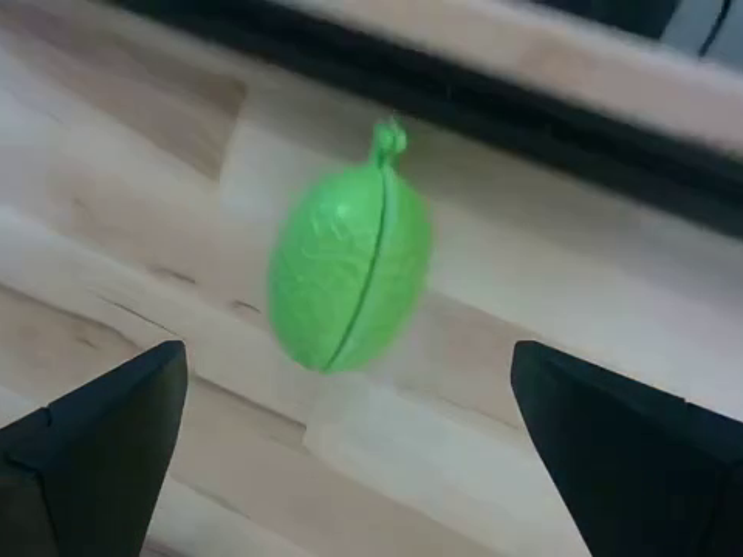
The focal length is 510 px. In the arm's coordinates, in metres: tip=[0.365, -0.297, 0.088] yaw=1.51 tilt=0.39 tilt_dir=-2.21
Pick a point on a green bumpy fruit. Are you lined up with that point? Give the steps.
Green bumpy fruit: pixel (352, 252)
Going straight down, the gripper lands at: (402, 315)
Error right in the image ≈ -0.013 m
Error up in the image ≈ 0.020 m
Image right, in the arm's axes = (cos(yaw), sin(yaw)) = (cos(1.51), sin(1.51)) = (0.061, 0.998)
Image up, in the arm's axes = (-sin(yaw), cos(yaw)) = (-0.998, 0.061)
Move = error right × image right + error up × image up = -0.013 × (0.061, 0.998) + 0.020 × (-0.998, 0.061) = (-0.021, -0.012) m
Target = tip + move = (0.365, -0.297) + (-0.021, -0.012) = (0.344, -0.309) m
Length of the move = √((-0.021)² + (-0.012)²) = 0.024 m
Lined up (within 0.02 m)? 0.024 ≥ 0.02, so no
